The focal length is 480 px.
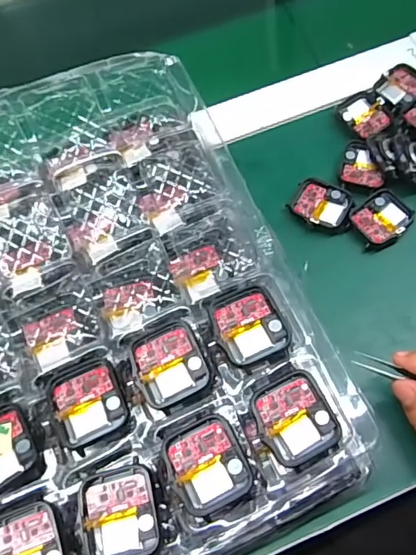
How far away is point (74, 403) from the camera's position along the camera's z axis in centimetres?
26.6

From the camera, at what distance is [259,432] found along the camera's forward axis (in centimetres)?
24.1

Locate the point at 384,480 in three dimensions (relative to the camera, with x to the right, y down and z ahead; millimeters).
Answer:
(113, 129, 288)

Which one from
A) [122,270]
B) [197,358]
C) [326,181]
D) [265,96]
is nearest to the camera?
[197,358]

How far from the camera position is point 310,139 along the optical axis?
0.402 meters

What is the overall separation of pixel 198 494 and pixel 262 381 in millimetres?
65

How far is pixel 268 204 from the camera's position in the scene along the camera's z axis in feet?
1.252

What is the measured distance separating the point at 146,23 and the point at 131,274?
1.404ft

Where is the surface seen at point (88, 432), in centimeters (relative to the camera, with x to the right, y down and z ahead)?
(-6.1, 8.2, 25.9)

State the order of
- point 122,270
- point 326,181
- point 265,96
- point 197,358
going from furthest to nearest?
point 265,96 > point 326,181 > point 122,270 > point 197,358

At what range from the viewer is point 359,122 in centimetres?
39.9

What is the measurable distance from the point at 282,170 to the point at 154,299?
0.174 metres

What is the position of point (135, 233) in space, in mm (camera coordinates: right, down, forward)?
(-42, -26, 308)

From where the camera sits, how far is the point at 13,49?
63.9cm

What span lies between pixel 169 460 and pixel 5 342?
0.121 meters

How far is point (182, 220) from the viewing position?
31.1 cm

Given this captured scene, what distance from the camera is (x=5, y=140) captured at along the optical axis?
12.65 inches

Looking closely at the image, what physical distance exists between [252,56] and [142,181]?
0.279m

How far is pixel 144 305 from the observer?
28.9 centimetres

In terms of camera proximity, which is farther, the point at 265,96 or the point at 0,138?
the point at 265,96

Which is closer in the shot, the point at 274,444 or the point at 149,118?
the point at 274,444

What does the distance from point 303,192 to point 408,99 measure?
0.419 feet

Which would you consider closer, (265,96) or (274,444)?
(274,444)
